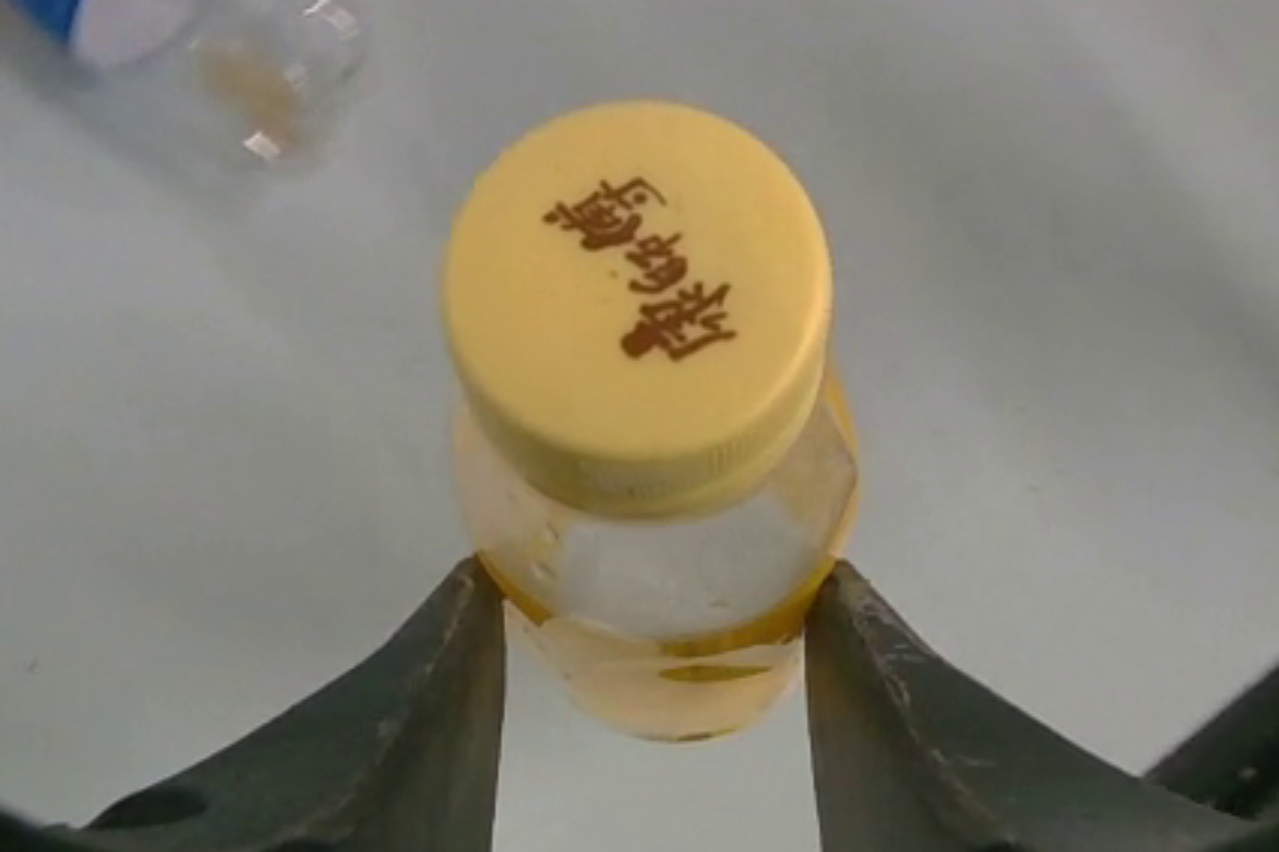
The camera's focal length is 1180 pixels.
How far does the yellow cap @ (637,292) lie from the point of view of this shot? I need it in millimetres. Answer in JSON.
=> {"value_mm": 88}
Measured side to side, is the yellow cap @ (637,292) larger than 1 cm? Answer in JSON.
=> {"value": true}
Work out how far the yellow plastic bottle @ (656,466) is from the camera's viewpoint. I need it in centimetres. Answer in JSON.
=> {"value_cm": 8.6}
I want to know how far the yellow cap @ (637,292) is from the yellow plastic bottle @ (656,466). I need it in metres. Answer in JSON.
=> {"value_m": 0.013}
